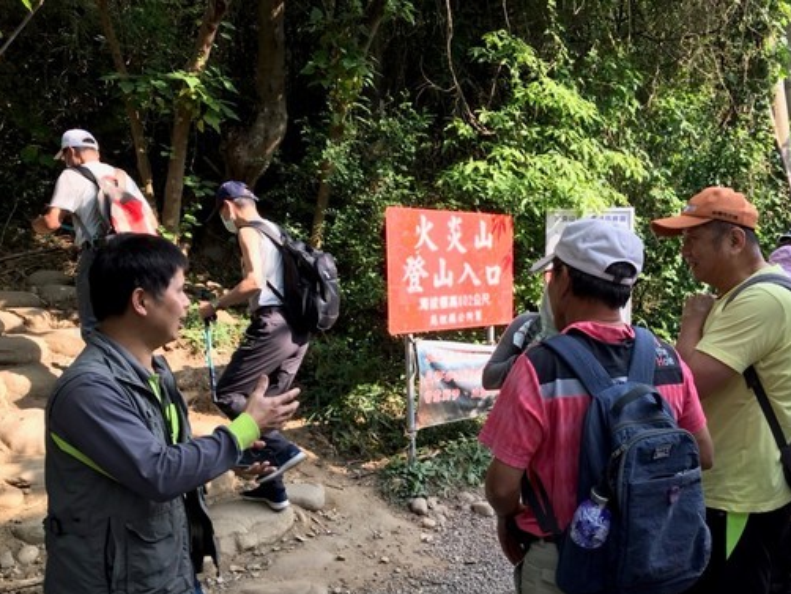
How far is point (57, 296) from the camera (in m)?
6.672
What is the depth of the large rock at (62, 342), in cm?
572.7
